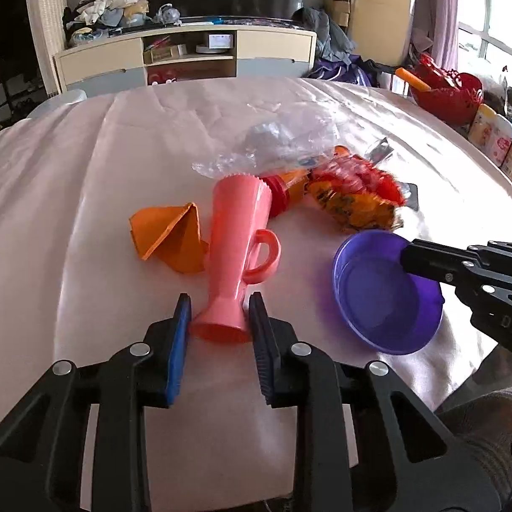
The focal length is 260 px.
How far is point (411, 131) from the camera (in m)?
0.298
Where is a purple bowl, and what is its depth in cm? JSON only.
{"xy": [390, 307], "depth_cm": 12.2}
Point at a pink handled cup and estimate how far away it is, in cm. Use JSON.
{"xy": [242, 199], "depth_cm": 13.2}
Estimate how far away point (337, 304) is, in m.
0.117
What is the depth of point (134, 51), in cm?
105.7
